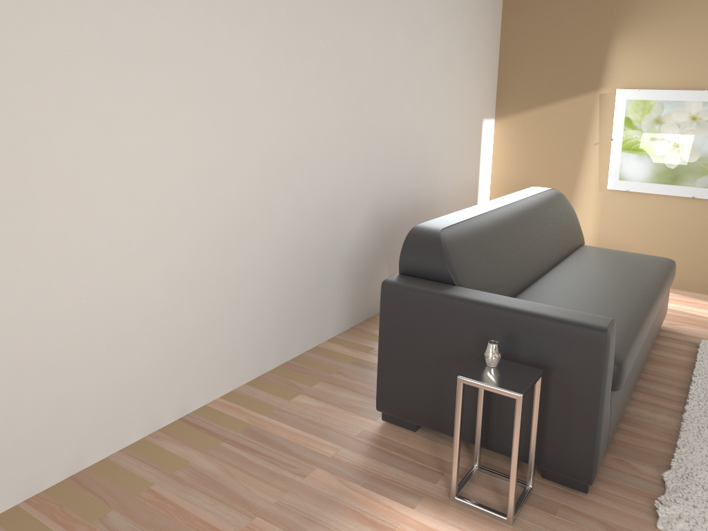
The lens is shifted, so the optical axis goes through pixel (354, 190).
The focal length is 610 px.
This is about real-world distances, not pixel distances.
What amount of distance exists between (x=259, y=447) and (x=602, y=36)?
163 inches

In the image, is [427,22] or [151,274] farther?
[427,22]

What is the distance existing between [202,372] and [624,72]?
398 centimetres

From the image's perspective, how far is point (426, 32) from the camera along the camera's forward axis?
4214mm

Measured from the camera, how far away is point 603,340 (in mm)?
2090

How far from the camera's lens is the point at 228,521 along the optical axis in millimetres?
2020

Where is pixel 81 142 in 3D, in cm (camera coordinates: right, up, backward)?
(-95, 17, -212)

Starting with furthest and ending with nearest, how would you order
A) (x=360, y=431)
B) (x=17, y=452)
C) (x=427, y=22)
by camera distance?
(x=427, y=22), (x=360, y=431), (x=17, y=452)

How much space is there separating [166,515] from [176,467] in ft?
0.89

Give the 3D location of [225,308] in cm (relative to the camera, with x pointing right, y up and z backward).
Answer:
(-60, -55, -282)

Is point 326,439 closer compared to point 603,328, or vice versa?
point 603,328

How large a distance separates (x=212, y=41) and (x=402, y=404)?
5.68 ft

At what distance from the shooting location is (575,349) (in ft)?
7.04

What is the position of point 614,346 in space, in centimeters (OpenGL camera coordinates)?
(94, -56, -220)

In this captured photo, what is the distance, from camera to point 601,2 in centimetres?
492

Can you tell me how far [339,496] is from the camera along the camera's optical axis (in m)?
2.17

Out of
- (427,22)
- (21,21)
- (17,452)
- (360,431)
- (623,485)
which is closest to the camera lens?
(21,21)

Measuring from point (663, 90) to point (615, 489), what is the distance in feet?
11.2

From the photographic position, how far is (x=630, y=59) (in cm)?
485

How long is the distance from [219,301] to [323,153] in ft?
3.32

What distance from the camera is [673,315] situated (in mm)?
4215

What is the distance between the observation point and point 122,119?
2.25 meters

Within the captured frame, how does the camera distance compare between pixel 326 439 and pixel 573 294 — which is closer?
pixel 326 439
